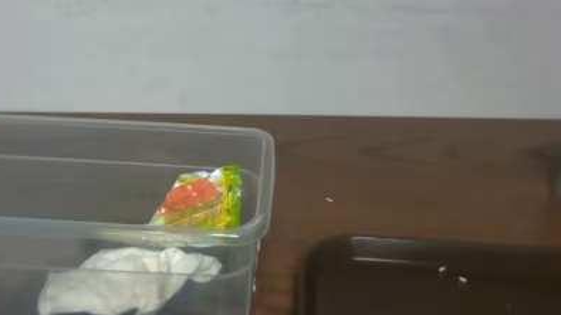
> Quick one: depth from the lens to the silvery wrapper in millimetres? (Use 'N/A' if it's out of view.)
321 millimeters.
